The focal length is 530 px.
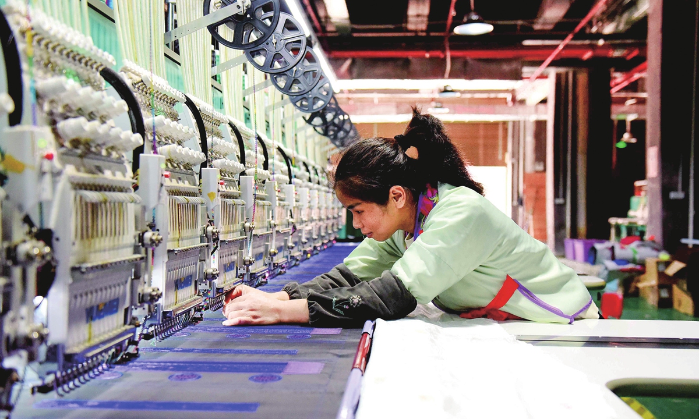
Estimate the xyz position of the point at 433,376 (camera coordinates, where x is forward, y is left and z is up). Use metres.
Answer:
(1.12, -0.18, -0.35)

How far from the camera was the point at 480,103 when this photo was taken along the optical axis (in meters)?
13.3

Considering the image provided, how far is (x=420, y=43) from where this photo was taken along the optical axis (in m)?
8.12

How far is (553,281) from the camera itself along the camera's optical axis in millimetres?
1788

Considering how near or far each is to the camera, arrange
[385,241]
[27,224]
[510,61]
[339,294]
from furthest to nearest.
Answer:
[510,61] > [385,241] > [339,294] > [27,224]

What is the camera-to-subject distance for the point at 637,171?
14.9 metres

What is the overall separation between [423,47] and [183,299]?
285 inches

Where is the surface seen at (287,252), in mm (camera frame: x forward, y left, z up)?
(3410, 400, -276)

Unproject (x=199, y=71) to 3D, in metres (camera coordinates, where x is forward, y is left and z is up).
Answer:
(2.39, 0.68, 0.62)

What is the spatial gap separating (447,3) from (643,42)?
3.06m

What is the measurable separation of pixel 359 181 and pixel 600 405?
0.94 m

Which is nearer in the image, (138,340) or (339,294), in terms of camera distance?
(138,340)

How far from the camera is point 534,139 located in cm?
1274

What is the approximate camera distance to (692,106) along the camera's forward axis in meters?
5.83

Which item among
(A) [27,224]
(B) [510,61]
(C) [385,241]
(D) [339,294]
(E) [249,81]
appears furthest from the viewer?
(B) [510,61]

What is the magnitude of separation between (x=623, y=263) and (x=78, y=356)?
20.6 ft

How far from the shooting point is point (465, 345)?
145cm

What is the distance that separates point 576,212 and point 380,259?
8080 millimetres

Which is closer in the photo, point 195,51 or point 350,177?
point 350,177

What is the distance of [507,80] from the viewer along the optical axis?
8.45m

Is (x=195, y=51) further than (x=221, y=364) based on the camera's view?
Yes

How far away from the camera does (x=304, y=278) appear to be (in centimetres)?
295

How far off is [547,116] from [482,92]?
1758 millimetres
